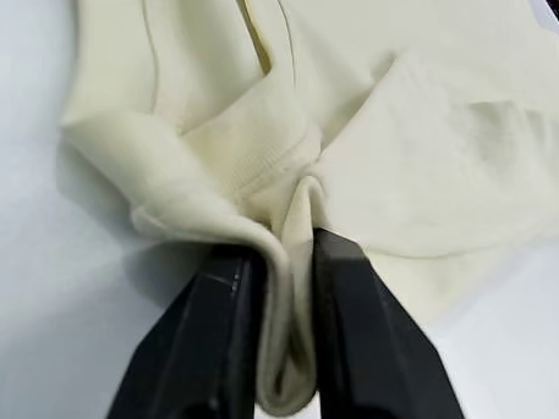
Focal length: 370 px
Query: How far does the camera sit from the cloth near (285, 270) (centimetres)? Return JSON.
Result: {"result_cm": 7.4}
Query: Judging by depth only, is pixel (503, 186) nearer to the viewer than pixel (255, 242)? Return JSON.
Result: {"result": false}
Query: closer to camera: pixel (345, 83) or pixel (541, 225)? Return JSON.
Result: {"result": "pixel (345, 83)"}
Query: Along the camera's depth axis, how much farther is pixel (322, 106) than pixel (42, 163) (centimetres)? Return JSON.
Result: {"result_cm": 4.8}
